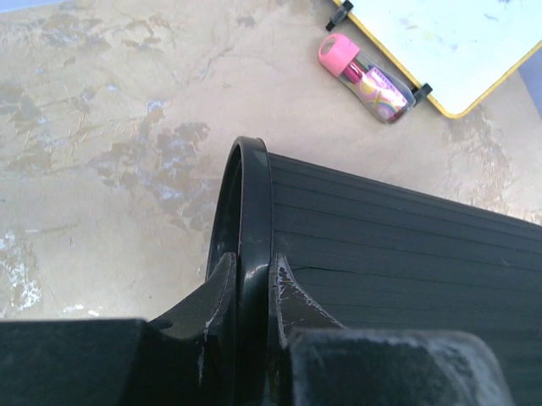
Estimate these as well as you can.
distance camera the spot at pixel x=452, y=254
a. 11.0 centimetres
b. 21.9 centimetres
b. 21.9 centimetres
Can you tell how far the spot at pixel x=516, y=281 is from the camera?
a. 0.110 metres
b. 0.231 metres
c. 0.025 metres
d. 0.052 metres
b. 0.231 metres
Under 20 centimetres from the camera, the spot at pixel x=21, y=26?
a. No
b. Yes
a. No
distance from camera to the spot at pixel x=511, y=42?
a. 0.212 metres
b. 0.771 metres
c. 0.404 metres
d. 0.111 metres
c. 0.404 metres
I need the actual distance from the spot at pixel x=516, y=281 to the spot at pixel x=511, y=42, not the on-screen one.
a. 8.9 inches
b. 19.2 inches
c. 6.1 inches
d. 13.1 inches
d. 13.1 inches
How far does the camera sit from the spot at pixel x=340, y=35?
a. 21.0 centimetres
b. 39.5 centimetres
b. 39.5 centimetres
